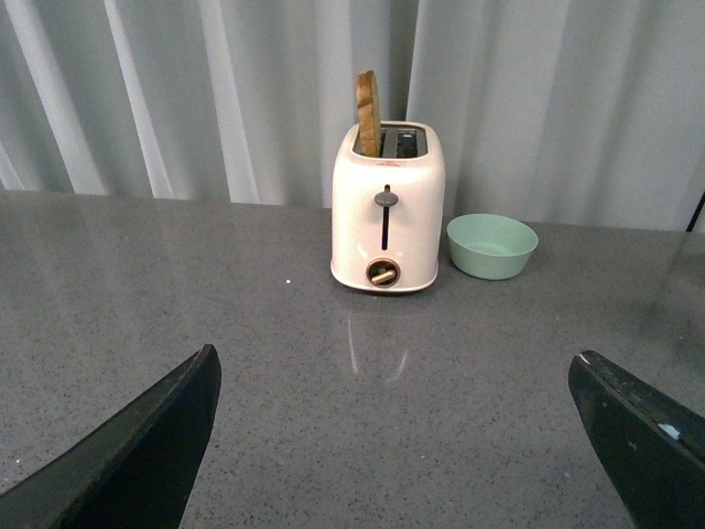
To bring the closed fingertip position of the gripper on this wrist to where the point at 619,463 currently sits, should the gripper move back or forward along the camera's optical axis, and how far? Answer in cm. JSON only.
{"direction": "back", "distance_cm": 1.8}

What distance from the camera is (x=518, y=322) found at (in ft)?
1.649

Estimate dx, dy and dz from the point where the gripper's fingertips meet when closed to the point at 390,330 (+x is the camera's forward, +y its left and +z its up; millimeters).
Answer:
(389, -34, -45)

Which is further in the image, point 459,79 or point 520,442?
point 459,79

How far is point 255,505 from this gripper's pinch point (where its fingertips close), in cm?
27.3

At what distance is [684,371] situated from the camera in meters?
0.435

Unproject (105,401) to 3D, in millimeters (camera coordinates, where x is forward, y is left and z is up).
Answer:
(402, 227, -121)

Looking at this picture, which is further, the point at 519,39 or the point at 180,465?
the point at 519,39

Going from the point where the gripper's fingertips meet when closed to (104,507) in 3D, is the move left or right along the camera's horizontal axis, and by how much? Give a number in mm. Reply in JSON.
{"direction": "left", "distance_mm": 44}

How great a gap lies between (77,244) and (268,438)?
501mm

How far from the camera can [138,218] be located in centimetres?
75.5

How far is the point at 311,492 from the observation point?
326 millimetres

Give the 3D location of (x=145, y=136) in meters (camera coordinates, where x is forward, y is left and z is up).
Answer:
(0.725, 0.342, 0.224)

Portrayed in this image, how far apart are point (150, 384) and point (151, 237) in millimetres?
338

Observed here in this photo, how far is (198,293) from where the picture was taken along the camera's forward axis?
551mm

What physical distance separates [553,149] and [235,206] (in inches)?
21.25

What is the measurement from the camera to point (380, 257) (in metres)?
0.498

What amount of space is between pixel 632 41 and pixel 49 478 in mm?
751

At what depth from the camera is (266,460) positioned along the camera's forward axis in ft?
1.144

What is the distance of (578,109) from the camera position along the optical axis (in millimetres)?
642

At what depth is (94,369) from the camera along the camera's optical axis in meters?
0.437

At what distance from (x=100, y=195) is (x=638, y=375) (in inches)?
35.71

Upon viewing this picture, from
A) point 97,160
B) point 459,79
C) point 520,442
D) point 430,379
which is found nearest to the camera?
point 520,442

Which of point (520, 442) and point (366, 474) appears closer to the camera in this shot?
point (366, 474)

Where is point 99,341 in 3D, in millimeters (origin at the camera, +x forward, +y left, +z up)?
(475, 275, -76)

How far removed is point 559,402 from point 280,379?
260 mm

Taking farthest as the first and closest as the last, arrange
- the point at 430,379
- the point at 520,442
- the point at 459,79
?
1. the point at 459,79
2. the point at 430,379
3. the point at 520,442
